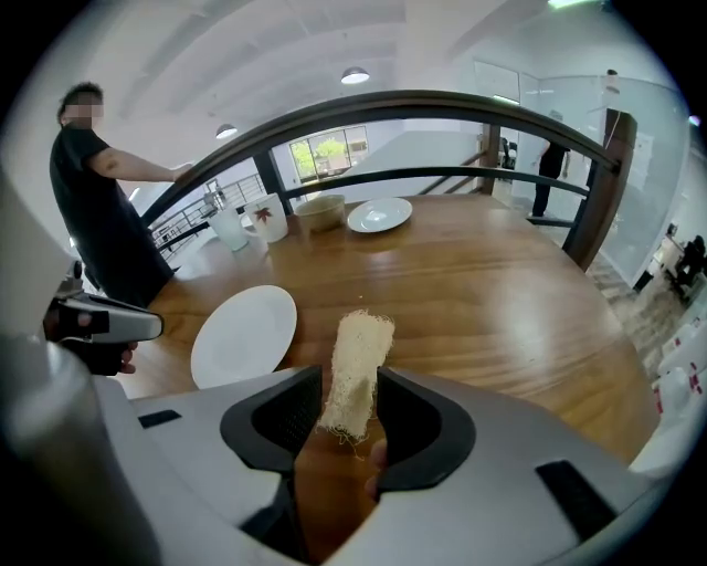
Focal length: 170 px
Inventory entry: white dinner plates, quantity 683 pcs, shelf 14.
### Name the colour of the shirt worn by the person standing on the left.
The person's shirt is black.

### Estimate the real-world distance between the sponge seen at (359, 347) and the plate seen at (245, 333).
14.9cm

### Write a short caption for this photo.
Gripper over a wooden table

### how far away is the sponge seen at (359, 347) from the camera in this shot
12.0cm

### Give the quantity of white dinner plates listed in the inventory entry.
683 pcs

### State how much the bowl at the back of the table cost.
I can't tell what the bowl cost from a photo.

